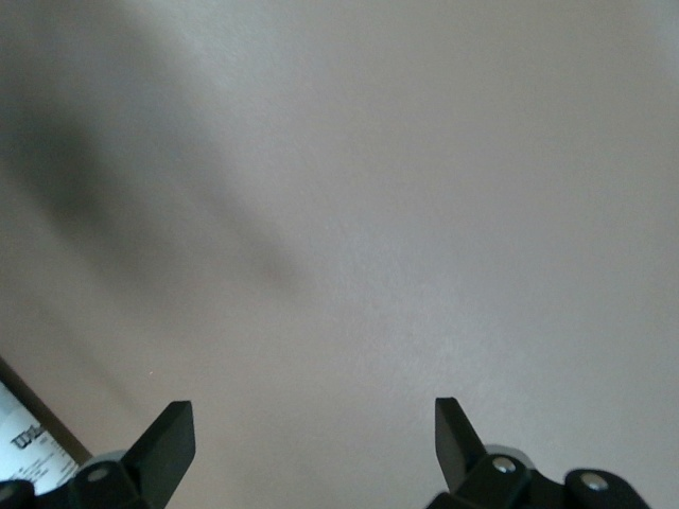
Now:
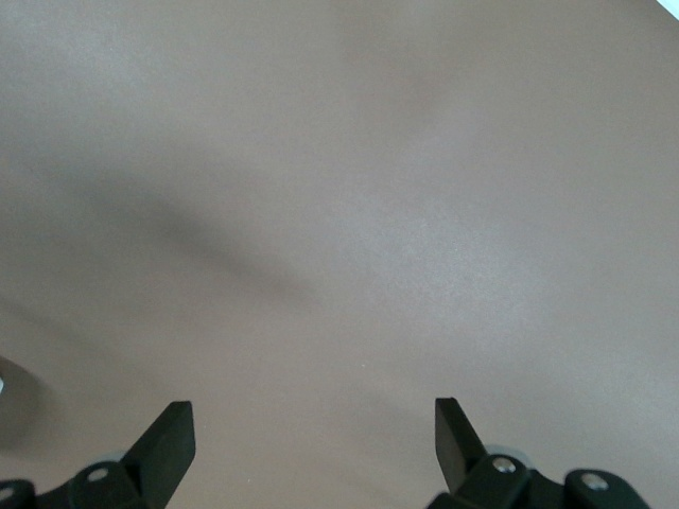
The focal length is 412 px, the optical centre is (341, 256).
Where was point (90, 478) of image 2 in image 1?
on the gripper
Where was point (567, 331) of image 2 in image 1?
out of view
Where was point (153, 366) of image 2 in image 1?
[365, 469]
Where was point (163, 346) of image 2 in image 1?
[385, 452]
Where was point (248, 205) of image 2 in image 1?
[522, 344]
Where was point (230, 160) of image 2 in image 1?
[525, 296]
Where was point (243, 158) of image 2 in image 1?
[536, 299]
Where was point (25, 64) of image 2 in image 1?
[388, 139]
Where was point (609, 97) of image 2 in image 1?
out of view
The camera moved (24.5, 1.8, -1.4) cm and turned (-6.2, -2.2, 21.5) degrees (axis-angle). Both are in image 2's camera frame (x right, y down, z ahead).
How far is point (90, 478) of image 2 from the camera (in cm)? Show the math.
In image 1: it moves with the camera, so can't triangulate
Estimated depth ≈ 10.1 cm
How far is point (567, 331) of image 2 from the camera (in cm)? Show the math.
In image 1: out of view, so can't triangulate
Estimated depth ≈ 38.8 cm
